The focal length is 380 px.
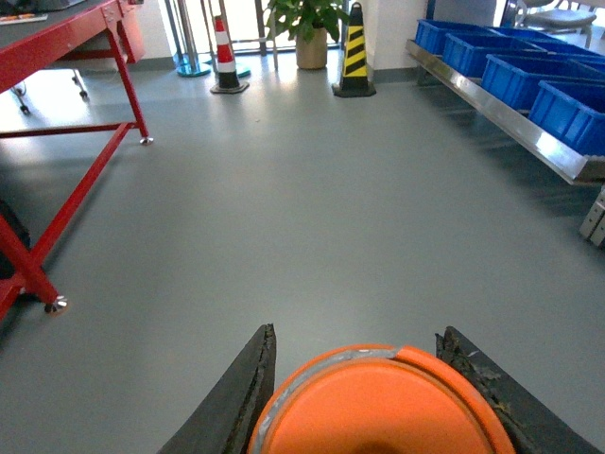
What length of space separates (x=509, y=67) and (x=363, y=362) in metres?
2.19

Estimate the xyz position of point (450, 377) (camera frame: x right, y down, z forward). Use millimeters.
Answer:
(26, 26, 69)

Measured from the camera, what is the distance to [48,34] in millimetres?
1502

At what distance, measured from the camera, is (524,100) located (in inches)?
71.33

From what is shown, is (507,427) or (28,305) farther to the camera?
(28,305)

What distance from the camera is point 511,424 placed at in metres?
0.06

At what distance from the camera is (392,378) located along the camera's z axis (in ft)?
0.23

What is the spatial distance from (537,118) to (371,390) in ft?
6.55

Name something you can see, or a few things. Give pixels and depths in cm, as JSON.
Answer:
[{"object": "orange cap", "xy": [378, 408], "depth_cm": 6.6}]

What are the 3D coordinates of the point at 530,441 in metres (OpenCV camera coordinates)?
(0.035, 0.033, 0.060)

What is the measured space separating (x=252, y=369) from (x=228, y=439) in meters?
0.02

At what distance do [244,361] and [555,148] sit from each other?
72.30 inches

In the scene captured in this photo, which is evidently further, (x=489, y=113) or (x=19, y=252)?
(x=489, y=113)

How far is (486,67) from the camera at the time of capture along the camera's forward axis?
203.4cm

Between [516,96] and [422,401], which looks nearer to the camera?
[422,401]

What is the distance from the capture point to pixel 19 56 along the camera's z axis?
4.334ft

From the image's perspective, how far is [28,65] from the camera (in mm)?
1365

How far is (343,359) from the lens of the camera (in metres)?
0.07
